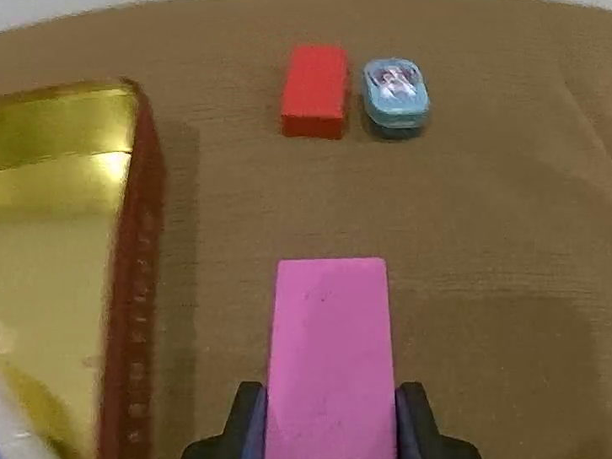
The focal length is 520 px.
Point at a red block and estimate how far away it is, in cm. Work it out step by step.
Location: (312, 102)
Edge pixels: (283, 89), (347, 93)
Span in the image = √((347 − 283)² + (93 − 89)²) = 64 px
Physical span ≈ 3.0 cm
Depth = focal length × physical span ÷ span in the image = 520 × 3.0 ÷ 64 = 24.4 cm
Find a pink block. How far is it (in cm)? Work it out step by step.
Location: (331, 368)
Edge pixels: (267, 372), (393, 372)
Span in the image = 393 − 267 = 126 px
Physical span ≈ 2.9 cm
Depth = focal length × physical span ÷ span in the image = 520 × 2.9 ÷ 126 = 12.0 cm
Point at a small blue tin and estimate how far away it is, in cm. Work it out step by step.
Location: (396, 98)
Edge pixels: (361, 101), (428, 96)
Span in the image = √((428 − 361)² + (101 − 96)²) = 67 px
Physical span ≈ 3.1 cm
Depth = focal length × physical span ÷ span in the image = 520 × 3.1 ÷ 67 = 24.1 cm
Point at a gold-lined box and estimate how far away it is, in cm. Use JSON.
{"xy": [133, 300], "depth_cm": 16.7}
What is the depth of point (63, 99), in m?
0.19
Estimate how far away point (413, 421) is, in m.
0.10
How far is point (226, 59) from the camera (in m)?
0.28
